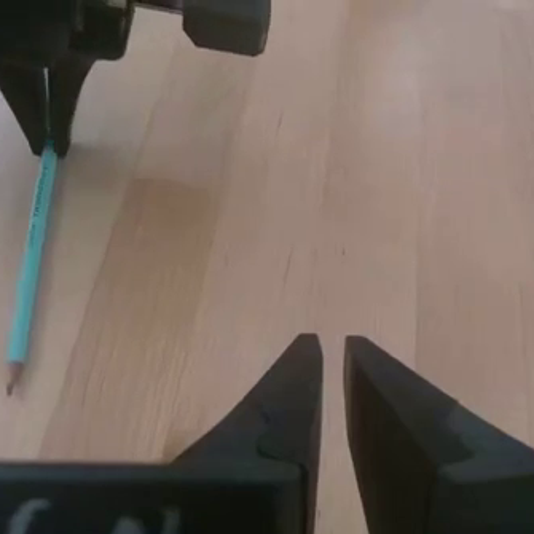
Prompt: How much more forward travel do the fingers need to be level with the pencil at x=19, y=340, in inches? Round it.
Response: 4

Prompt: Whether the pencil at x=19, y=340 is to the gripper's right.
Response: No.

